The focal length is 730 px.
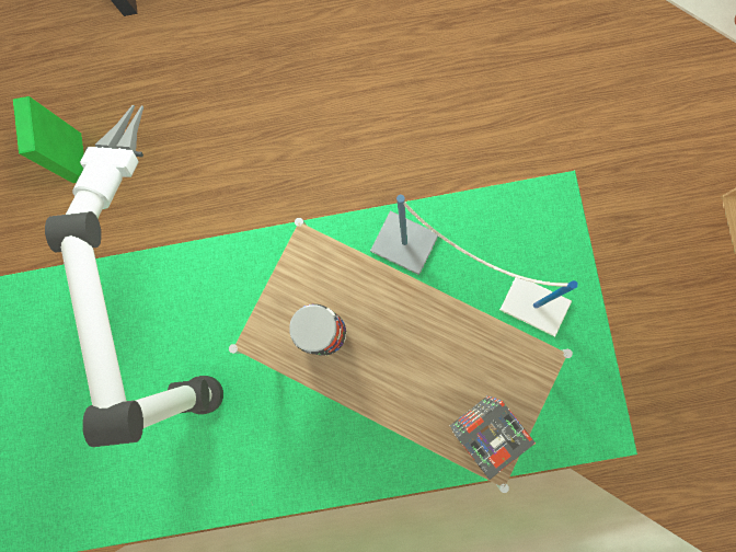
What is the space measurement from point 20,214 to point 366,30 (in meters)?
1.379

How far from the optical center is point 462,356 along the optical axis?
1168 millimetres

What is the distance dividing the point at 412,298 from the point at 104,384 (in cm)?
49.1

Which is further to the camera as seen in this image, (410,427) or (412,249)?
(412,249)

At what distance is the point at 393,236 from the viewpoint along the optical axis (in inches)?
62.64

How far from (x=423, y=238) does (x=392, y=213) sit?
0.287 feet

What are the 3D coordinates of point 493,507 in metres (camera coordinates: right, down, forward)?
(0.337, 0.621, 1.952)

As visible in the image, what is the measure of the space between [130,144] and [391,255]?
581 millimetres

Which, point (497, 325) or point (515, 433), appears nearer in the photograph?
point (515, 433)

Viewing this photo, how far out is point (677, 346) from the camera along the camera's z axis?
2376 millimetres

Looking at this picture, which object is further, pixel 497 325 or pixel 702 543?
pixel 702 543

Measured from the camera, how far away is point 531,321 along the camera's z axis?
154.7cm

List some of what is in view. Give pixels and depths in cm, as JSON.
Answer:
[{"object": "jar", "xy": [318, 330], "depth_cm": 105.2}, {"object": "box", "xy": [492, 435], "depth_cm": 94.9}]

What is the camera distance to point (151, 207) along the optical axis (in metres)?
2.555

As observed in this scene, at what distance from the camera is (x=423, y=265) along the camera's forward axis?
1.579 m

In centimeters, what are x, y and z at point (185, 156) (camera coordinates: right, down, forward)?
(-63.9, -42.1, 257.1)

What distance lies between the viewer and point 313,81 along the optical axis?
2576 millimetres

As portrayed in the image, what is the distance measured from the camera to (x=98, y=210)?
4.096ft
